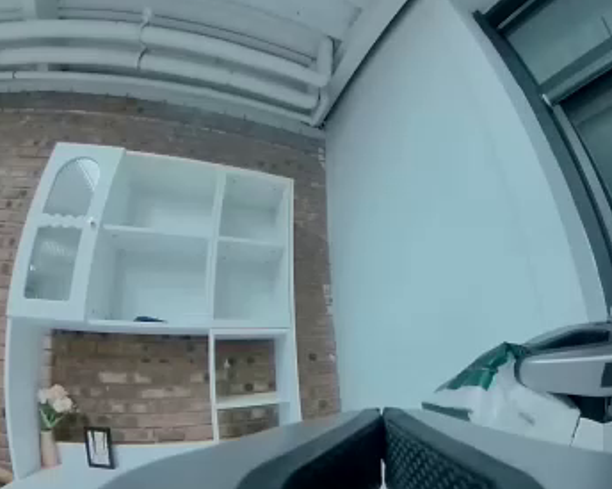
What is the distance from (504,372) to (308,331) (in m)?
1.21

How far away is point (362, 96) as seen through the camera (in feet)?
4.65

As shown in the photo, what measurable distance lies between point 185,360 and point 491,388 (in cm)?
118.8

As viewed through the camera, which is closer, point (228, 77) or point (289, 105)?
point (228, 77)

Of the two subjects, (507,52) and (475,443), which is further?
(507,52)

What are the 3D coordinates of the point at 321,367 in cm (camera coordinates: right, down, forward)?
(5.4, 59.8, 124.0)

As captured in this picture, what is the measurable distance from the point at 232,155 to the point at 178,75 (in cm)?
53.5

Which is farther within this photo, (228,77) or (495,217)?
(228,77)

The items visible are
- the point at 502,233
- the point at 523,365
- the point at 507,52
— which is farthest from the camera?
the point at 507,52

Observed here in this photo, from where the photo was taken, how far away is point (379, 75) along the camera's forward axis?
127.2cm

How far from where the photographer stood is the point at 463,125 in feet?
2.41

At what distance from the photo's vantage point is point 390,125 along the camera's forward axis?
1119 millimetres

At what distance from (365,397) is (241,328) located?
1.987 ft

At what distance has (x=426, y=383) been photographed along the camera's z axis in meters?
0.73

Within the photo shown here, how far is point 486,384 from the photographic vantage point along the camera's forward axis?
0.15 metres

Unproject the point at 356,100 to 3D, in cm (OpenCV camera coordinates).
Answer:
(25.5, -83.7, 146.9)

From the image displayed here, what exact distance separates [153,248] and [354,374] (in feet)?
3.26

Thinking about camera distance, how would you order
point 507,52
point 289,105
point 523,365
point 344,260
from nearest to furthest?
point 523,365 < point 507,52 < point 344,260 < point 289,105

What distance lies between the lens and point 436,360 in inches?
27.87

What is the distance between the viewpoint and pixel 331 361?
4.153 ft

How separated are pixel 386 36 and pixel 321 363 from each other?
1.78 metres

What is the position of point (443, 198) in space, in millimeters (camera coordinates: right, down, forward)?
(429, -159, 779)

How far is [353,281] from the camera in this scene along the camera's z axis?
123.2 cm
